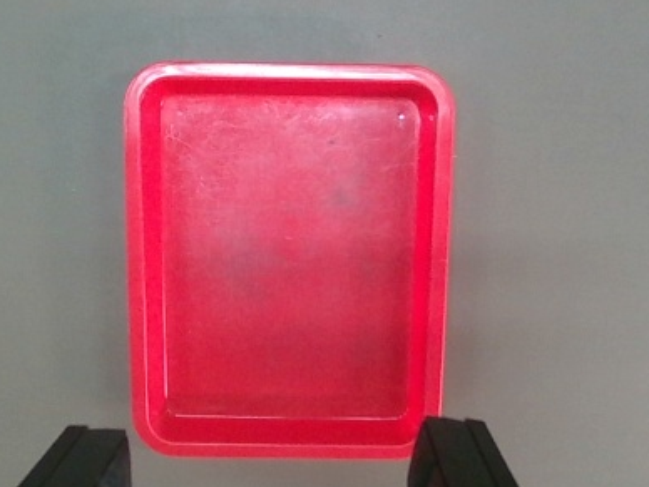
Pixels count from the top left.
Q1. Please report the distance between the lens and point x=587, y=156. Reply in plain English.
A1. Estimated at 55.1 centimetres.

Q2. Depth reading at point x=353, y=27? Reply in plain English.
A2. Around 53.2 centimetres.

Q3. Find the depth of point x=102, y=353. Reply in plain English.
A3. Maybe 57.5 centimetres.

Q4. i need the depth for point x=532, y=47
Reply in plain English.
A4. 53.6 centimetres.

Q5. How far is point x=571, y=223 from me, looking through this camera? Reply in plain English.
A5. Around 56.0 centimetres.

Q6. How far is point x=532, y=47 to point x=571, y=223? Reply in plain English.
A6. Around 15.3 centimetres, point to point.

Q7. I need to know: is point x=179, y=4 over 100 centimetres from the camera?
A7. No.

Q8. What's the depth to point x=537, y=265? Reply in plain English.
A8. Roughly 56.6 centimetres from the viewpoint.

